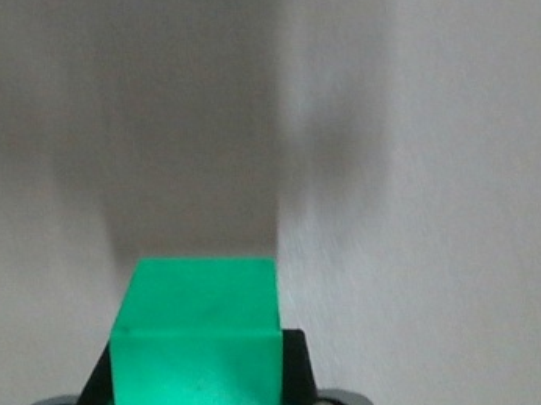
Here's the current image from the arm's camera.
Locate a green cube and estimate the distance from the camera (centimetres). Format: JSON
Answer: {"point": [194, 369], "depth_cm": 12.7}
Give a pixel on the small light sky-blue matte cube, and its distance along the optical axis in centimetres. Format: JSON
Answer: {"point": null, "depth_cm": null}
Give the depth of the spot at pixel (499,43) relative to the camera. [centimetres] Format: JSON
Answer: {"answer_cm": 17.6}
What's the range from the camera to the spot at pixel (394,80) in centimetres? Format: JSON
Answer: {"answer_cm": 17.7}
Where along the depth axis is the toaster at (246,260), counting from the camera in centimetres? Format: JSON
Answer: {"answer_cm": null}
